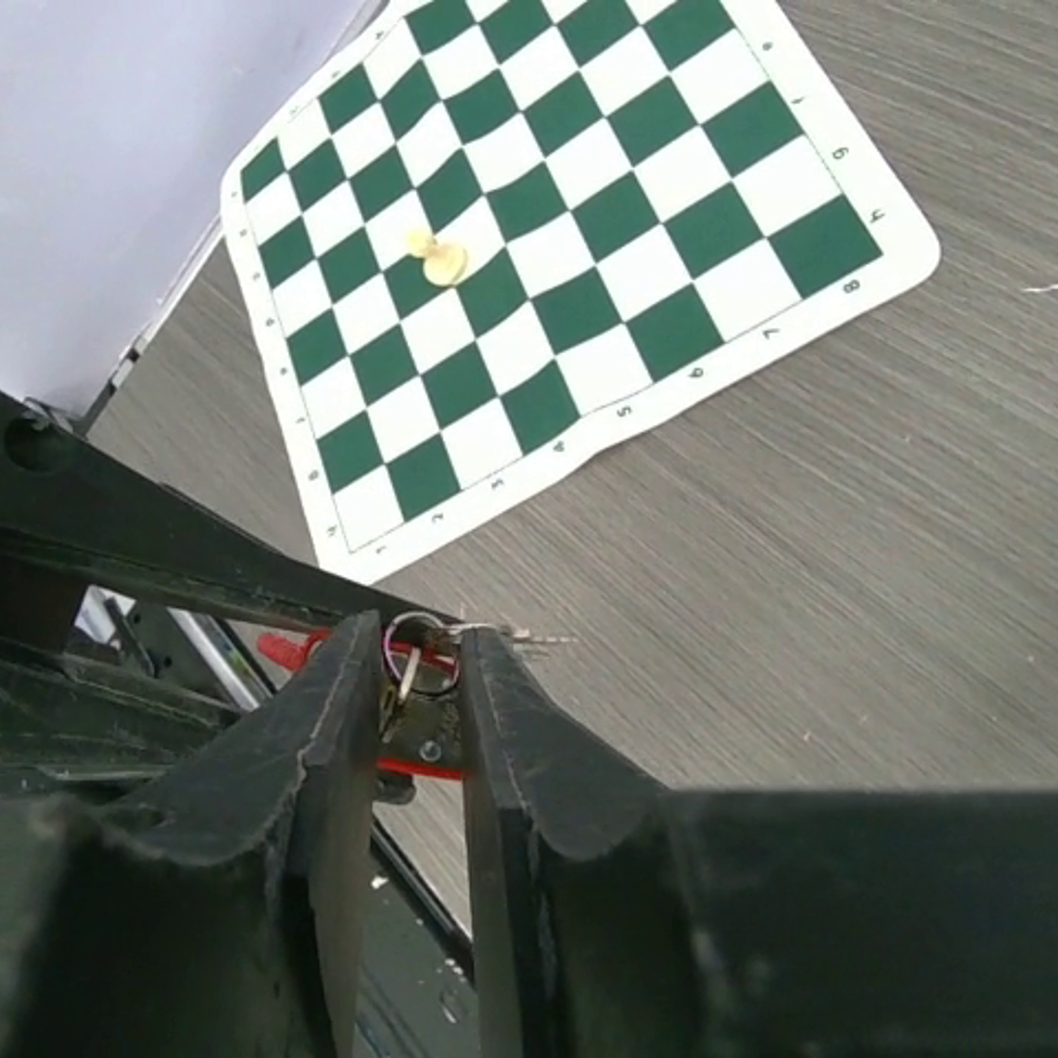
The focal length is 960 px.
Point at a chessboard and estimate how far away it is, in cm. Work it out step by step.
Pixel: (571, 203)
Edges: (264, 360), (812, 58)
Size in pixels = sqrt((812 - 264)**2 + (360 - 58)**2) = 626 px
Actual size ~ 33.3 cm
Depth = focal length * actual size / size in pixels = 960 * 33.3 / 626 = 51.1 cm
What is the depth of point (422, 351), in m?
0.52
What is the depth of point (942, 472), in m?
0.38
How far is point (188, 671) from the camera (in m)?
0.55
